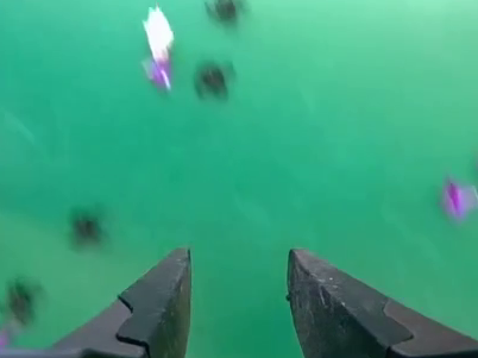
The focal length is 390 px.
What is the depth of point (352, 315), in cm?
6.8
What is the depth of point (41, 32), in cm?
33.0
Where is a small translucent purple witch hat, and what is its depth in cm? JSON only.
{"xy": [460, 200], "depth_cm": 23.7}
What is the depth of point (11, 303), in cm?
27.0
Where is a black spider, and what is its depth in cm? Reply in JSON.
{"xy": [212, 74], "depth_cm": 29.0}
